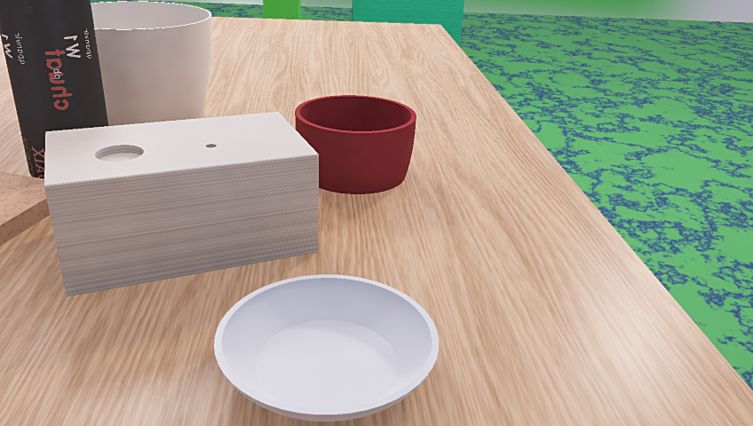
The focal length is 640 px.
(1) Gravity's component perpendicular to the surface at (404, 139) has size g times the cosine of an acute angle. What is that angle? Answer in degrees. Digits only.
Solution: 89
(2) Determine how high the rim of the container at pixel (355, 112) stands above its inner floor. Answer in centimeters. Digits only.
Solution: 4
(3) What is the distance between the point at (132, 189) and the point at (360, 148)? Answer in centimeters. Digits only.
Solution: 16
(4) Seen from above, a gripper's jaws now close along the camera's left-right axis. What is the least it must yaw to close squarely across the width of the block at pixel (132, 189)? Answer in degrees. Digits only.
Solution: 65
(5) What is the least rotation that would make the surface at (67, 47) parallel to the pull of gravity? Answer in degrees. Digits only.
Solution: 0
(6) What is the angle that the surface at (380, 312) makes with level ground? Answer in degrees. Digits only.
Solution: 45
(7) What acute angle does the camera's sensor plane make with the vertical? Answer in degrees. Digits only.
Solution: 27
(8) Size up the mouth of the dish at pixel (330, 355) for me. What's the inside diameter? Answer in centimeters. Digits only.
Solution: 9
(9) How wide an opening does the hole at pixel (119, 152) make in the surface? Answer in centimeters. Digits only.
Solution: 2
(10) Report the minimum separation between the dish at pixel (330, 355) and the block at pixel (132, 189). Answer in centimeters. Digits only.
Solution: 5
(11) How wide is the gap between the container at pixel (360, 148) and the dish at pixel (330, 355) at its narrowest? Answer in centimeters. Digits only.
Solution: 13
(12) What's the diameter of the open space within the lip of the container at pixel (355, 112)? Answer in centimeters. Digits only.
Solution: 8
